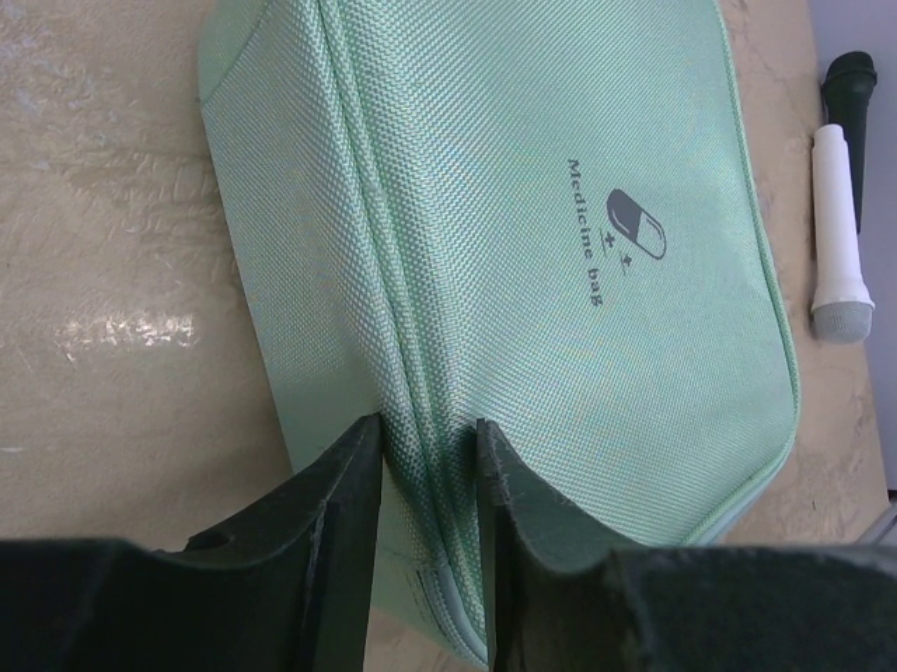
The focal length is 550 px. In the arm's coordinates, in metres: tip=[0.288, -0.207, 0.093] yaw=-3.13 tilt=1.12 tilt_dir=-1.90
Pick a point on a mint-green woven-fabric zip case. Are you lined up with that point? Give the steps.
Mint-green woven-fabric zip case: pixel (491, 202)
Where the gripper would land if it went straight down: (427, 430)
Error right in the image ≈ 0.013 m
Error up in the image ≈ 0.065 m
Image right, in the arm's axes = (cos(yaw), sin(yaw)) = (cos(-3.13), sin(-3.13)) = (-1.000, -0.012)
Image up, in the arm's axes = (-sin(yaw), cos(yaw)) = (0.012, -1.000)
Move = error right × image right + error up × image up = 0.013 × (-1.000, -0.012) + 0.065 × (0.012, -1.000) = (-0.012, -0.065) m
New position = tip + move = (0.288, -0.207) + (-0.012, -0.065) = (0.276, -0.272) m
Distance to move = √((-0.012)² + (-0.065)²) = 0.066 m
Lined up (within 0.02 m)? 0.066 ≥ 0.02, so no
